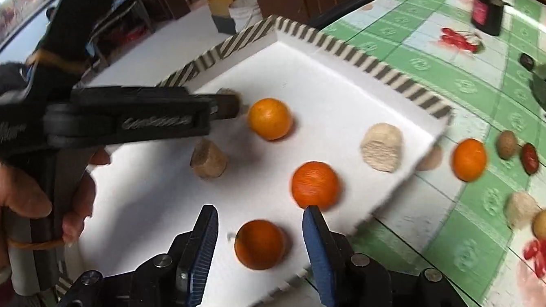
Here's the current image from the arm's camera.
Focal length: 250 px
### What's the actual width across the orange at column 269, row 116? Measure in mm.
32 mm.

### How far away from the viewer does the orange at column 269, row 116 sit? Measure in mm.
190 mm.

